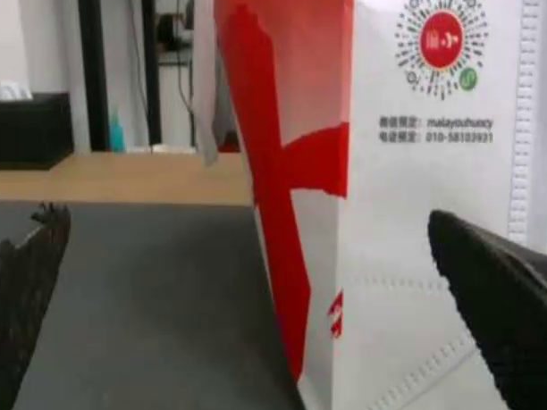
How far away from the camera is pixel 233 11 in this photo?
0.944 ft

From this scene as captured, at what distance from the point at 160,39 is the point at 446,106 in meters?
2.027

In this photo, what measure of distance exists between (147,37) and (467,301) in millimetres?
1534

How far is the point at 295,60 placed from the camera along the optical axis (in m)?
0.260

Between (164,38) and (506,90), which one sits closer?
(506,90)

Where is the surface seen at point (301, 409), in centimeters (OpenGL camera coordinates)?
(2.0, -11.6, -32.9)

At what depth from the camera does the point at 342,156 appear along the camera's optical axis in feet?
0.826

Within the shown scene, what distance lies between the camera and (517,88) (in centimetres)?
24.6

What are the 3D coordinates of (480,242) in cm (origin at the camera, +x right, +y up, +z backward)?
(4.9, -0.7, -11.0)

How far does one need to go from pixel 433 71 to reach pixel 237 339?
0.235 meters

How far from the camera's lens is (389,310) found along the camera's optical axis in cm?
26.9

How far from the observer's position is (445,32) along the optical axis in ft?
0.790

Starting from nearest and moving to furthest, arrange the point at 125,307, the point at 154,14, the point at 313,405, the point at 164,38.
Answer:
1. the point at 313,405
2. the point at 125,307
3. the point at 154,14
4. the point at 164,38

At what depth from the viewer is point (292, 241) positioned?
0.933 feet

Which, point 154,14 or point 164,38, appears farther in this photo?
point 164,38

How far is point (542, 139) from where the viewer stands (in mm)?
250

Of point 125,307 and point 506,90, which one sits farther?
point 125,307

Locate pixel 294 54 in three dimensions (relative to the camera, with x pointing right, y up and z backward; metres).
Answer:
(0.011, 0.066, -0.260)

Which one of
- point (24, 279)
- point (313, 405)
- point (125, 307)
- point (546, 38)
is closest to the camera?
point (24, 279)

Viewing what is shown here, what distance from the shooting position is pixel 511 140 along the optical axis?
25.0cm

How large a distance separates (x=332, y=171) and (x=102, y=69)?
0.889 meters

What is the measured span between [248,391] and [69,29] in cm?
93.4

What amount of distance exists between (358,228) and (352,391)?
0.083 metres
